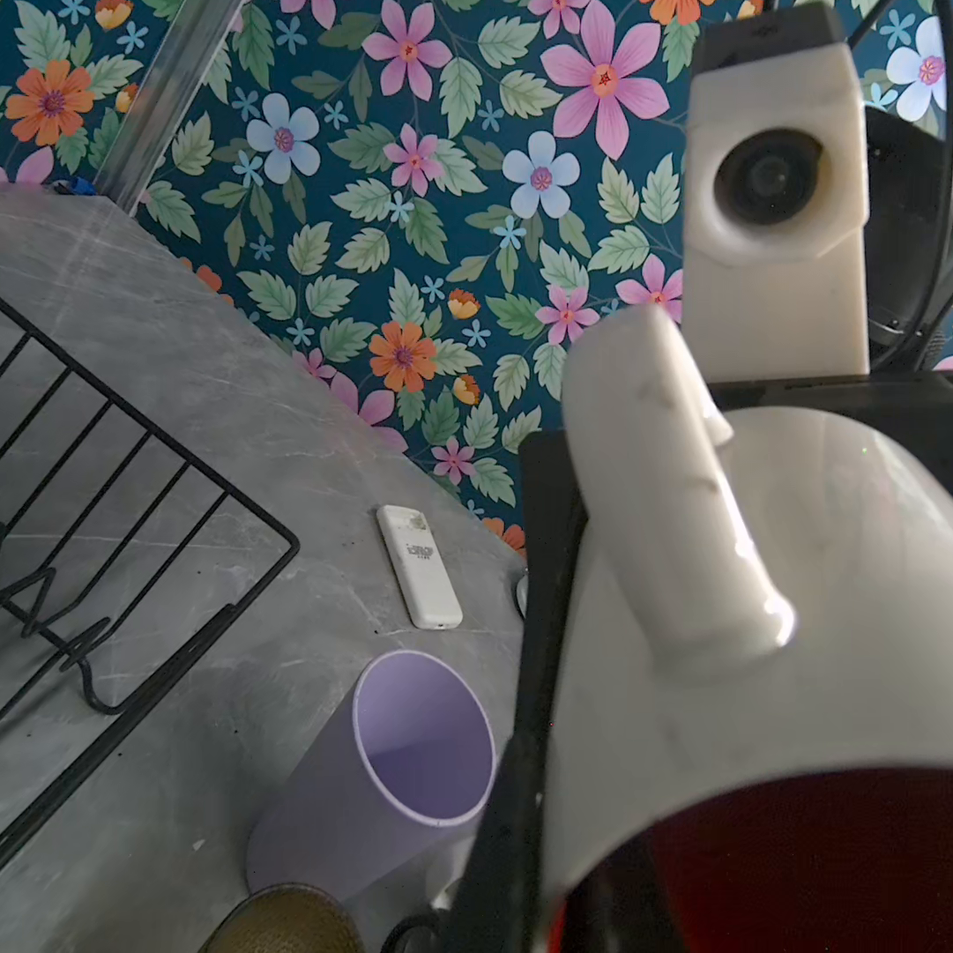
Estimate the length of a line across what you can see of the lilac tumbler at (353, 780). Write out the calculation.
Real size ≈ 7.7 cm
Edge pixels: (308, 748), (437, 840)
Apparent size = √((437 − 308)² + (840 − 748)²) = 158 px
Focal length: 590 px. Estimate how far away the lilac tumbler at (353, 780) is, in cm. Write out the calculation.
Distance = focal length × real size ÷ apparent size = 590 × 7.7 ÷ 158 = 28.8 cm
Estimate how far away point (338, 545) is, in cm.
54.0
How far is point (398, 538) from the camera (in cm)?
58.3
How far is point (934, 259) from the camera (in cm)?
19.3
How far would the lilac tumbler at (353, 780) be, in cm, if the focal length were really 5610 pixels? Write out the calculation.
Distance = focal length × real size ÷ apparent size = 5610 × 7.7 ÷ 158 = 273.4 cm
